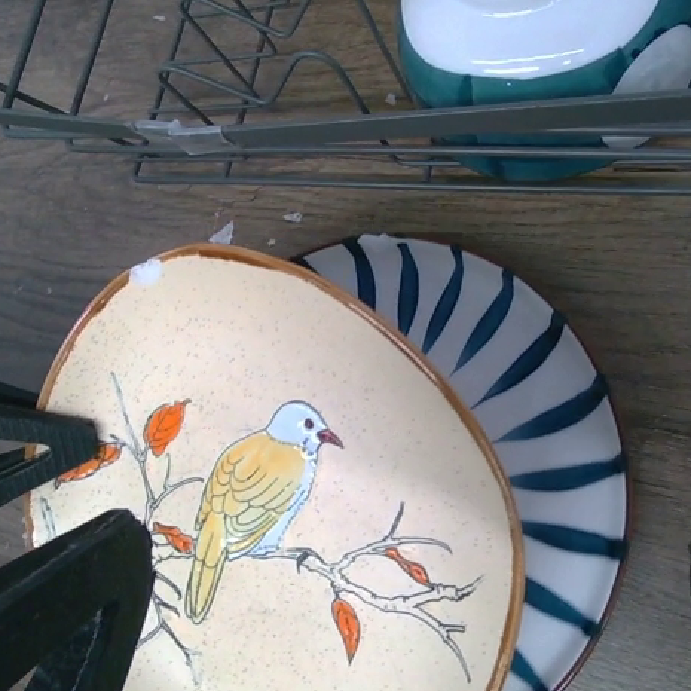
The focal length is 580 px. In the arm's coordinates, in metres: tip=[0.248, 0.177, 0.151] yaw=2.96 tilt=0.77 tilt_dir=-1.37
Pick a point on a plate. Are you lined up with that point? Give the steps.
Plate: pixel (489, 332)
Where the gripper would land, going straight down: (513, 525)
Gap right in the picture ≈ -0.015 m
Gap up in the picture ≈ 0.069 m
Picture right, in the arm's axes = (cos(yaw), sin(yaw)) = (cos(2.96), sin(2.96)) = (-0.984, 0.181)
Picture up, in the arm's axes = (-sin(yaw), cos(yaw)) = (-0.181, -0.984)
Move = gap right × picture right + gap up × picture up = -0.015 × (-0.984, 0.181) + 0.069 × (-0.181, -0.984) = (0.002, -0.071) m
Goal = tip + move = (0.248, 0.177) + (0.002, -0.071) = (0.250, 0.106) m
Length of the move = √(0.002² + (-0.071)²) = 0.071 m
Lined up (within 0.02 m)? 0.071 ≥ 0.02, so no
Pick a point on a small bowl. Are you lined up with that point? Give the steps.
Small bowl: pixel (479, 42)
Where the gripper would land, going straight down: (513, 525)
Gap right in the picture ≈ -0.001 m
Gap up in the picture ≈ 0.148 m
Picture right, in the arm's axes = (cos(yaw), sin(yaw)) = (cos(2.96), sin(2.96)) = (-0.984, 0.181)
Picture up, in the arm's axes = (-sin(yaw), cos(yaw)) = (-0.181, -0.984)
Move = gap right × picture right + gap up × picture up = -0.001 × (-0.984, 0.181) + 0.148 × (-0.181, -0.984) = (-0.026, -0.146) m
Goal = tip + move = (0.248, 0.177) + (-0.026, -0.146) = (0.222, 0.031) m
Length of the move = √((-0.026)² + (-0.146)²) = 0.148 m
Lined up (within 0.02 m)? 0.148 ≥ 0.02, so no
